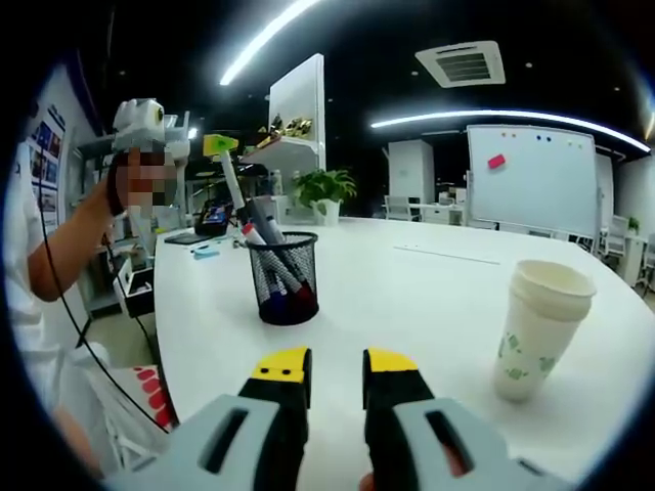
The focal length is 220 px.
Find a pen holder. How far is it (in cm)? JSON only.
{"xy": [282, 266], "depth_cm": 22.4}
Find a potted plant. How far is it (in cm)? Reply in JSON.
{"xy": [321, 189], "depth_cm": 105.2}
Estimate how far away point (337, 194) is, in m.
1.104
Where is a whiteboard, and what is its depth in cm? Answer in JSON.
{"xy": [515, 186], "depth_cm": 88.1}
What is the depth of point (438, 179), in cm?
563.7
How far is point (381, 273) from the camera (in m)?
0.401
